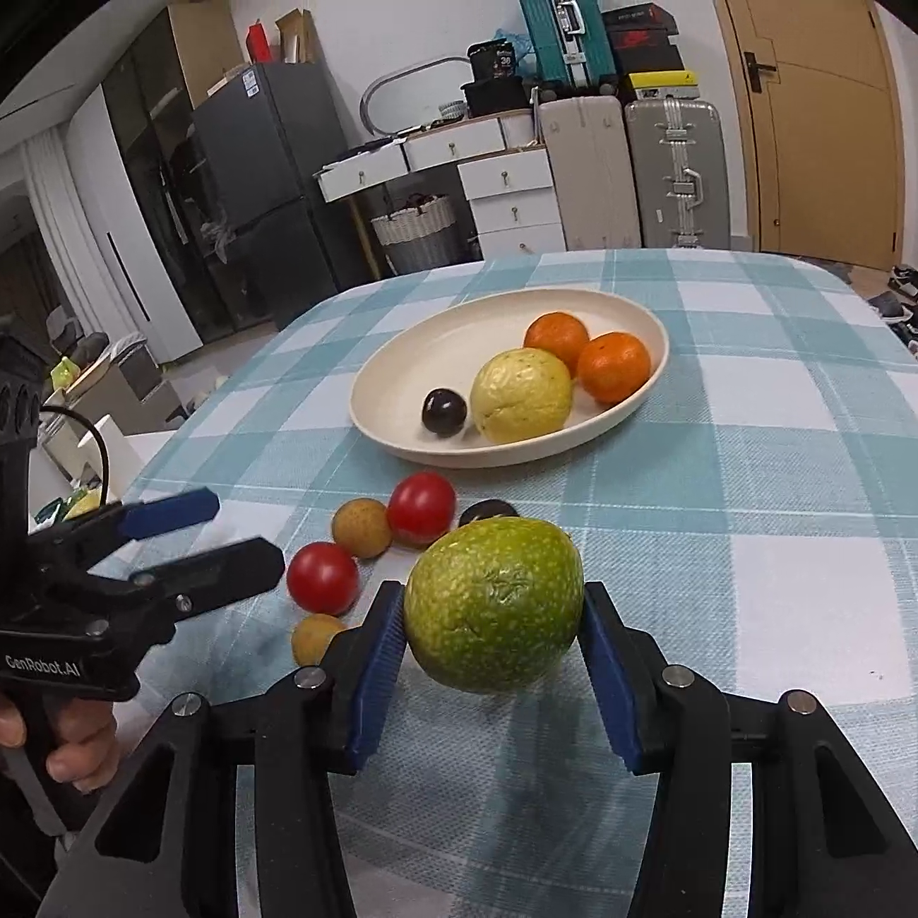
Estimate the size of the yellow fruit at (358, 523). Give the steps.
Physical span: about 2.7 cm
Edges: (353, 499), (367, 559)
Span in pixels = sqrt((367 - 353)^2 + (559 - 499)^2) = 62 px
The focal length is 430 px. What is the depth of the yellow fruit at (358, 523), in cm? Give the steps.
Distance = focal length * physical span / span in pixels = 430 * 2.7 / 62 = 18.7 cm
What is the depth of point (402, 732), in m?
0.13
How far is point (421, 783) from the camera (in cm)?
11.8
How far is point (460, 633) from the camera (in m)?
0.10
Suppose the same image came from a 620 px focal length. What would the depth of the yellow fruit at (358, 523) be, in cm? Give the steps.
Distance = focal length * physical span / span in pixels = 620 * 2.7 / 62 = 27.0 cm
